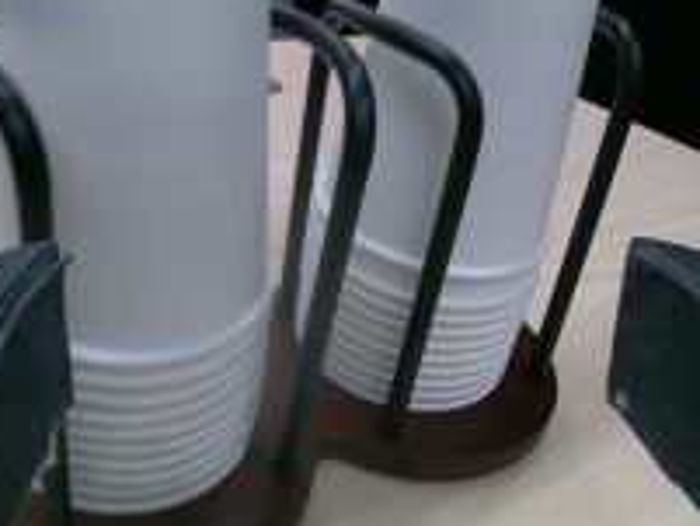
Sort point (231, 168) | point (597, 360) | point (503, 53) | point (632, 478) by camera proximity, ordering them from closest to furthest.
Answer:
point (231, 168)
point (503, 53)
point (632, 478)
point (597, 360)

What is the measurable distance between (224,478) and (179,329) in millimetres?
62

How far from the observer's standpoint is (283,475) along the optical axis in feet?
0.710

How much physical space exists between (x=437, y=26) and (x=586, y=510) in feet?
0.508

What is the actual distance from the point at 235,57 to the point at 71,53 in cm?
3.2

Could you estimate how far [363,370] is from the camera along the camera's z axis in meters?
0.244

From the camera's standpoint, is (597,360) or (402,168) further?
(597,360)

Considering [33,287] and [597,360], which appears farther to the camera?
[597,360]

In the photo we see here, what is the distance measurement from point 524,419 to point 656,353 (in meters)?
0.169

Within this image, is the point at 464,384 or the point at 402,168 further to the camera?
the point at 464,384

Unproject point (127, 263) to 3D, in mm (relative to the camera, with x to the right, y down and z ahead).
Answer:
(-48, 0, 158)

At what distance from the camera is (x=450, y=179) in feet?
0.625

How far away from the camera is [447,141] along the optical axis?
0.677 ft

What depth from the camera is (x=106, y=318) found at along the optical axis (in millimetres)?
164

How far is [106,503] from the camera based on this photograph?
192 mm

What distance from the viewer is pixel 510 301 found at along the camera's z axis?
23.9cm

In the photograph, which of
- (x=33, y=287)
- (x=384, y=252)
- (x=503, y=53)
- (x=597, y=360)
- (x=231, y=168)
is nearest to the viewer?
(x=33, y=287)

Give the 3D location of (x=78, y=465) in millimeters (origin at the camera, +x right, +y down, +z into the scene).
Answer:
(-68, 51, 185)

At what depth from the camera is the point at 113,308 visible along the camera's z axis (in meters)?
0.162

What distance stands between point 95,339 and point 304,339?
0.051 meters

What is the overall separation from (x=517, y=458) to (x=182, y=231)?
0.479ft

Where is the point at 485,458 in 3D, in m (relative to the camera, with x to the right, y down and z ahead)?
(0.041, 0.060, 0.242)

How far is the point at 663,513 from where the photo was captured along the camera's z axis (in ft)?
0.820
